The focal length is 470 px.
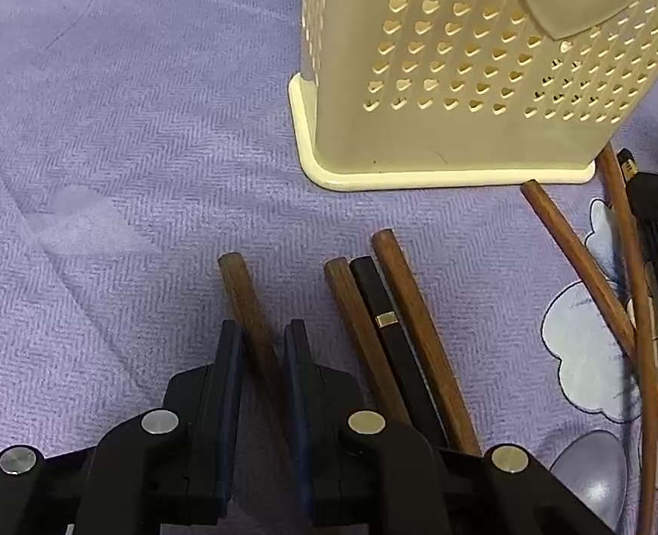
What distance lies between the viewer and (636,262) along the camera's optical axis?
0.158 m

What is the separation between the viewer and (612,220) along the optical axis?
17.4 centimetres

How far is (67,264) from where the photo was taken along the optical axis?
132 millimetres

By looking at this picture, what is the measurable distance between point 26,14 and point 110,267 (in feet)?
0.583

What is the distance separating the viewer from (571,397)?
0.446ft

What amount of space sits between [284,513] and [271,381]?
0.037 m

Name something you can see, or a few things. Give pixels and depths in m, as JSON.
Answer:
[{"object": "brown chopstick", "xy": [247, 302], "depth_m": 0.135}, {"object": "purple cloth", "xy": [23, 128], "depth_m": 0.154}]

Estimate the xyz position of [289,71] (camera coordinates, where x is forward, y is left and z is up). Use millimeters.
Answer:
(187, 16, 84)

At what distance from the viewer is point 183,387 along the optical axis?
9.3 centimetres

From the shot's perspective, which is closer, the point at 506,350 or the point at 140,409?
the point at 140,409

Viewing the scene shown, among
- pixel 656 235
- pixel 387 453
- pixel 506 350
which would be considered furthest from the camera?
pixel 656 235

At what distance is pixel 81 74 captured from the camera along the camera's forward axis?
0.565 ft

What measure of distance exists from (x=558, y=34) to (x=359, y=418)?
0.372 feet

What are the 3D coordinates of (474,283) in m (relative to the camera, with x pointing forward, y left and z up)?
(0.151, -0.049, -0.006)

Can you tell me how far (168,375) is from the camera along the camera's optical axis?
0.122 metres

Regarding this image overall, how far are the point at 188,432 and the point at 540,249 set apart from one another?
0.138 m

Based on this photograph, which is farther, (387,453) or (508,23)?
(508,23)

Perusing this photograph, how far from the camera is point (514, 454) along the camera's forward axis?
2.91 inches
